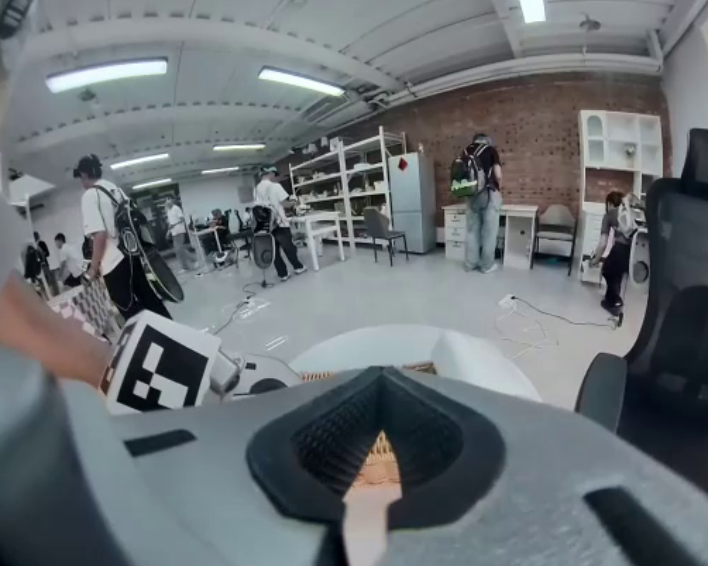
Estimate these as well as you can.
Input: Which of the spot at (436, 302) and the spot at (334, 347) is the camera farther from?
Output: spot at (436, 302)
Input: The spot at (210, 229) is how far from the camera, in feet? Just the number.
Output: 17.3
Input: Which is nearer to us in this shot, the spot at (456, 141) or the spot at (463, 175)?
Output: spot at (463, 175)
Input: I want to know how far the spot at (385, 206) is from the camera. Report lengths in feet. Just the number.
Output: 11.0
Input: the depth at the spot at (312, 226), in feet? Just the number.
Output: 11.3
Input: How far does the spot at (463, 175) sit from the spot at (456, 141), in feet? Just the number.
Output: 4.4
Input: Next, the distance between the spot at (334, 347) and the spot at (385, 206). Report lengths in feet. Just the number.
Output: 10.6
